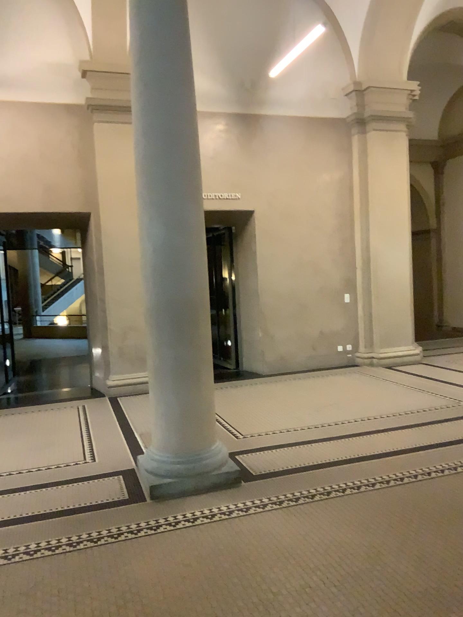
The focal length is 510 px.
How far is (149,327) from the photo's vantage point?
12.8ft

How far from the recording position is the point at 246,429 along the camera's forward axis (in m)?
4.90

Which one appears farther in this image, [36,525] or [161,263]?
[161,263]

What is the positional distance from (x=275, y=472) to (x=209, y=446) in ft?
1.82

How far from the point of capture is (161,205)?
152 inches

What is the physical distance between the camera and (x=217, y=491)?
3.76 m

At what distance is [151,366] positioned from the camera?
13.0 feet

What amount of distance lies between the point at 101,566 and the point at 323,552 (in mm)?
1244

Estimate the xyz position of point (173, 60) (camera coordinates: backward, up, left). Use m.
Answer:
(-3.88, 1.82, 0.43)

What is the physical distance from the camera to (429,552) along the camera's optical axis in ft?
9.27

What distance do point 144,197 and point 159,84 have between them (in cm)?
86

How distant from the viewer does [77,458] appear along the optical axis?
4648mm

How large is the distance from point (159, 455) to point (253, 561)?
136 cm

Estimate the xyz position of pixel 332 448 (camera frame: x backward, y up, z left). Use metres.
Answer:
(-4.45, -1.27, -0.89)

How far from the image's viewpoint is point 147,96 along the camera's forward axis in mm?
3771

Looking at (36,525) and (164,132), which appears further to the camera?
(164,132)

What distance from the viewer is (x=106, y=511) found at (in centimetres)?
354

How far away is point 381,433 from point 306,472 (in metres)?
0.98

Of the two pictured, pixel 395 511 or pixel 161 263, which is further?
pixel 161 263

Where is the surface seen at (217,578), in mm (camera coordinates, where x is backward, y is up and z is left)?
(-2719, -1465, 71)

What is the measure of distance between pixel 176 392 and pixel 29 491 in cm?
134
